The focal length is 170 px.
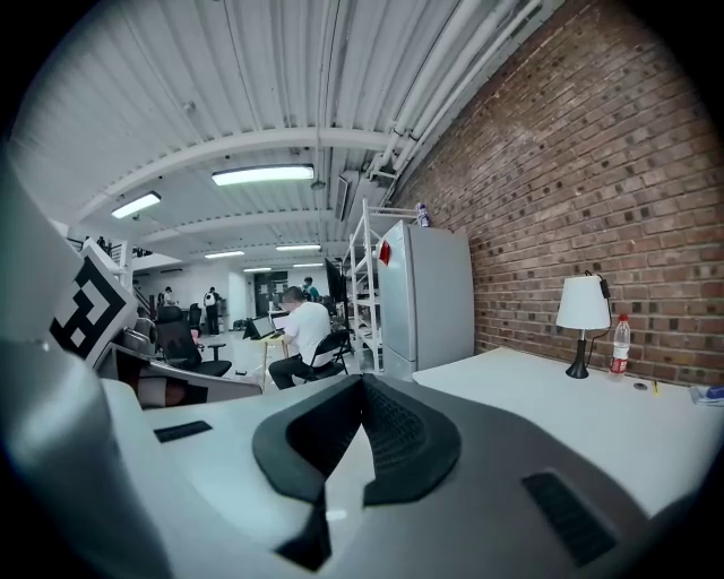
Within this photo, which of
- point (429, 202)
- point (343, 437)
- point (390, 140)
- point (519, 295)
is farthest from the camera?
point (429, 202)

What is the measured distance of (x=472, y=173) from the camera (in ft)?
3.203

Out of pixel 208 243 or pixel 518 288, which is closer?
pixel 518 288

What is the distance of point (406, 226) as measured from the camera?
3.105ft

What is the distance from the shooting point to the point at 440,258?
0.996 metres

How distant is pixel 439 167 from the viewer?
131.4cm

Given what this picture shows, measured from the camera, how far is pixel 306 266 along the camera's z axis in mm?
4126

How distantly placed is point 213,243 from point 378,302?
5083mm

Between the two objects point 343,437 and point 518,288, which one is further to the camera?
point 518,288

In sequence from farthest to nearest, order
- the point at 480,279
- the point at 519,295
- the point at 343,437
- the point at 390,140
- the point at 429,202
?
the point at 429,202 > the point at 390,140 > the point at 480,279 > the point at 519,295 > the point at 343,437

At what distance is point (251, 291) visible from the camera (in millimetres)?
4186

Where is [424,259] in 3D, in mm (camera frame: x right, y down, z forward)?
(367, -182, 968)

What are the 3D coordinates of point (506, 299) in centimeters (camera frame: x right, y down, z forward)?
(87.2, 5.4, 86.0)

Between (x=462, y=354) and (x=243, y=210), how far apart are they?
13.235ft

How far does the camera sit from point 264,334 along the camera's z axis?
5.141ft

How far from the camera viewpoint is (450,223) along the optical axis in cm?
129.9

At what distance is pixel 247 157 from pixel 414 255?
7.731ft

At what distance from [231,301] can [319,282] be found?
8.532 feet

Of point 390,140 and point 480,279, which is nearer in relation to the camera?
point 480,279

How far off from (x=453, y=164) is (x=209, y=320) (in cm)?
622.8

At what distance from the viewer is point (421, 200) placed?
5.513ft

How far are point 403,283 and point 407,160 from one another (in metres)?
1.425

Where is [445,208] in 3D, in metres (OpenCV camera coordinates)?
(0.728, -0.721, 1.340)
